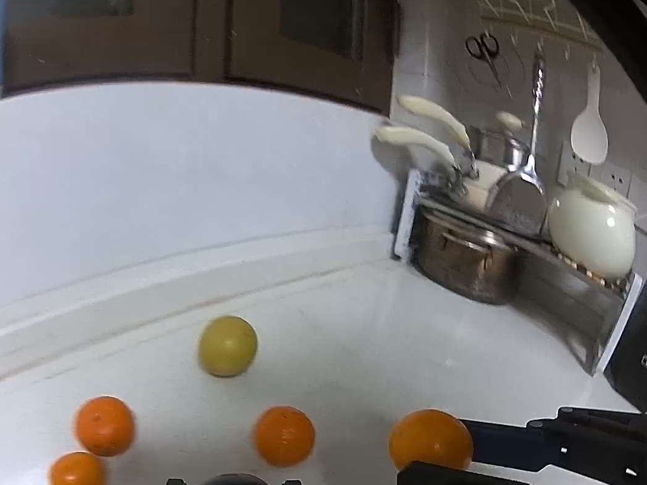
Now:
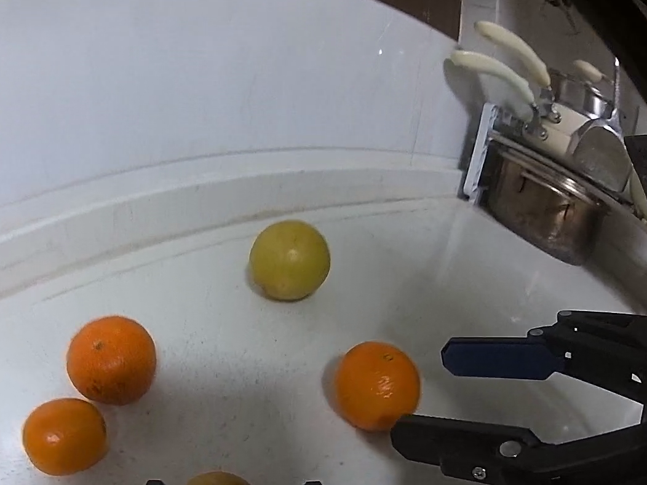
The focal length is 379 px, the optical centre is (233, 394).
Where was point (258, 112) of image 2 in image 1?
[206, 216]
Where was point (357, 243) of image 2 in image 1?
[288, 320]
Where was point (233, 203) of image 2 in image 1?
[188, 294]
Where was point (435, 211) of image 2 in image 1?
[366, 277]
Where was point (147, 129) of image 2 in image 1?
[119, 239]
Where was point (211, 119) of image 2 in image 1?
[168, 226]
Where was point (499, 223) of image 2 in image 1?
[427, 279]
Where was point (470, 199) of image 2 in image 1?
[401, 259]
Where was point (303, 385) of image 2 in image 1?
[237, 439]
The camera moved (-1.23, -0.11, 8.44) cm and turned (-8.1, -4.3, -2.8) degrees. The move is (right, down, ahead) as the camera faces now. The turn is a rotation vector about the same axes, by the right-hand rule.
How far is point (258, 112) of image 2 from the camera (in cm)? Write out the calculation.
Match in image 1: (206, 216)
Lens distortion: too large to triangulate
Depth by eye ≈ 25.2 cm
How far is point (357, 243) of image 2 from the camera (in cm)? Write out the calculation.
Match in image 1: (288, 320)
Lens distortion: too large to triangulate
Depth by eye ≈ 29.4 cm
